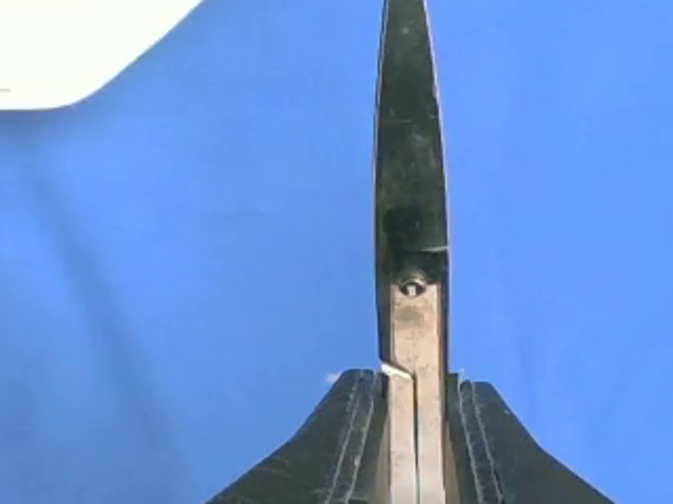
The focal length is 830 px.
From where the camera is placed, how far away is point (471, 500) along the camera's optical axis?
0.085 meters

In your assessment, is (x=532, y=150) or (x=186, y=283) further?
(x=532, y=150)

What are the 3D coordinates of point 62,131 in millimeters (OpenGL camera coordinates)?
(-90, 39, -284)

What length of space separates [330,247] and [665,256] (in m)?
0.176

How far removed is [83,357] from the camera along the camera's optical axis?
0.294m

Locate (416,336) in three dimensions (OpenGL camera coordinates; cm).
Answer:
(1.3, -1.3, -13.0)

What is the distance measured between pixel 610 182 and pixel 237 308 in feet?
0.597

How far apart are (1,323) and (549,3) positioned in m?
0.249

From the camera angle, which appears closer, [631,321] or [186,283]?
[186,283]

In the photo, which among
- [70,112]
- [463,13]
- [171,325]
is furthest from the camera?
[463,13]

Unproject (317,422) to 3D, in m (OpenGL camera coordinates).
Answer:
(-0.002, -0.023, -0.113)

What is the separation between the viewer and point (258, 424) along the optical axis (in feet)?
1.058

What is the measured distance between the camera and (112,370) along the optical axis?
29.9 centimetres

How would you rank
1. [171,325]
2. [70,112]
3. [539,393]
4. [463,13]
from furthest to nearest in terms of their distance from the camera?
[539,393]
[463,13]
[171,325]
[70,112]

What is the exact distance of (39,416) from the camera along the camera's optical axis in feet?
0.955

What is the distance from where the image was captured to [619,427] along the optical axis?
0.394m

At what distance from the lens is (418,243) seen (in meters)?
0.127

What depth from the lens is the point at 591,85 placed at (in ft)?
1.196

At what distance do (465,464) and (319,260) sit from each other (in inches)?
9.09

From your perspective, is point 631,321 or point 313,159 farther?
point 631,321

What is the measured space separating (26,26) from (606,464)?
1.028 ft

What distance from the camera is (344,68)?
321 millimetres
